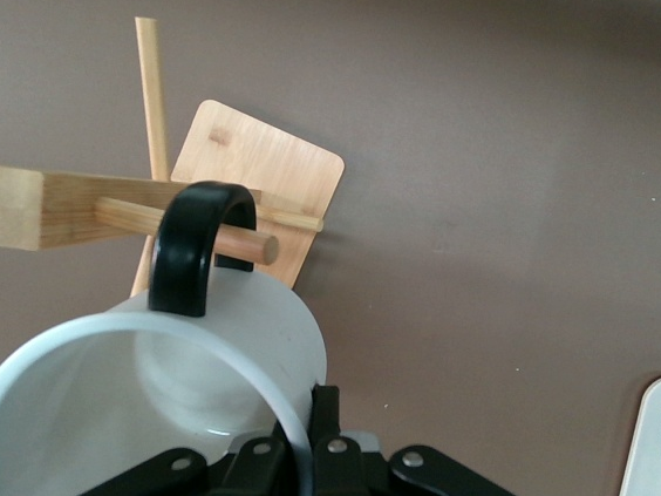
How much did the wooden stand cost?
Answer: The photo doesn't show its price, so I can't tell.
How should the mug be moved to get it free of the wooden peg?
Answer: Slide its handle gently off the peg's end.
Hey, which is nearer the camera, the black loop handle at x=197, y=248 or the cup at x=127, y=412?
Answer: The black loop handle
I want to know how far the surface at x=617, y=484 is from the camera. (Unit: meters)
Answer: 0.486 metres
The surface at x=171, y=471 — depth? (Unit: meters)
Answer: 0.107 metres
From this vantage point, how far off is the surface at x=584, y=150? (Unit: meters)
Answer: 0.452 metres
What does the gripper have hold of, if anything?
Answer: It is gripping the rim of a white mug.
